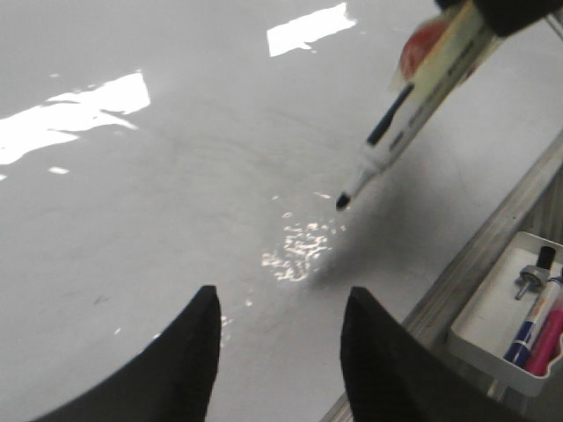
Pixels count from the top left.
the pen located at (x=466, y=40) depth: 155 mm
fingertip-to-pink marker located at (x=544, y=349) distance: 395 mm
the blue marker located at (x=516, y=355) distance along gripper axis: 225 mm
hand lateral shift for the pen located at (x=466, y=40): 67 mm right
Image up/down needed from the tool axis for the blue marker located at (x=516, y=355): down
